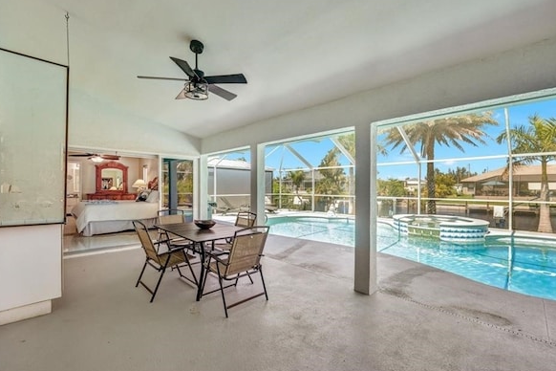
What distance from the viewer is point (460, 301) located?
9.95 ft

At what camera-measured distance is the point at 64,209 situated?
8.43 feet

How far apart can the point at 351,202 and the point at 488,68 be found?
6637 mm

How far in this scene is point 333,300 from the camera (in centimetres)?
295

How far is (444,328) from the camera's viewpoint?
242 centimetres

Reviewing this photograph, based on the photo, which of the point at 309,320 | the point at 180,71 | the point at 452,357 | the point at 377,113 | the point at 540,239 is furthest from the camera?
the point at 540,239

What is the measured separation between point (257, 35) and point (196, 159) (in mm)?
4462

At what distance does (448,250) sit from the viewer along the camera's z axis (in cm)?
639

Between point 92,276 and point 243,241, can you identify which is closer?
point 243,241

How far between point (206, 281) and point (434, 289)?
2970mm

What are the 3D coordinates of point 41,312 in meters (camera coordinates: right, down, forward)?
(-2.34, 1.25, 2.44)

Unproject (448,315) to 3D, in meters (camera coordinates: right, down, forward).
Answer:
(1.73, 1.32, 2.69)

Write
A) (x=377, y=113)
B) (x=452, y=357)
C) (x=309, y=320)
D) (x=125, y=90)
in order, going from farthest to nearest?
(x=125, y=90) → (x=377, y=113) → (x=309, y=320) → (x=452, y=357)

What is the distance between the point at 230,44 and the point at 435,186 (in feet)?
24.4

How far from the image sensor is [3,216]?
7.31 ft

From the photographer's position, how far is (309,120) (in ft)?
13.0

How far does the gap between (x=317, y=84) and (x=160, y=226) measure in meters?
2.77

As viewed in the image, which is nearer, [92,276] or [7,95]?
[7,95]

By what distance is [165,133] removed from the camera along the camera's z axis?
6127 mm

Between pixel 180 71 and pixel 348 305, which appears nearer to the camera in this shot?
pixel 348 305

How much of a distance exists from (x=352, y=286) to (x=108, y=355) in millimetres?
2695

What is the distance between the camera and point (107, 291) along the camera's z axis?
9.96 feet

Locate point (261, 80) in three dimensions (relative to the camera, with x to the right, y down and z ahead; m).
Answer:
(-0.24, -1.43, 3.57)
